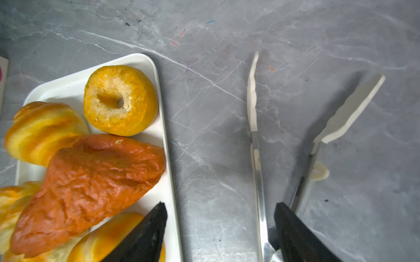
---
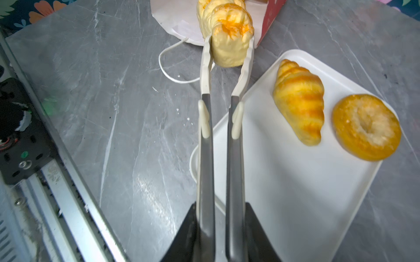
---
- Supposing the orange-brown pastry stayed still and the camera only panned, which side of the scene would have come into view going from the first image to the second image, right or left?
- left
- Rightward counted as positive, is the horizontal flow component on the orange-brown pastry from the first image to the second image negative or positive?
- positive
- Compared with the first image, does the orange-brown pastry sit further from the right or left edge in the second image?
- left
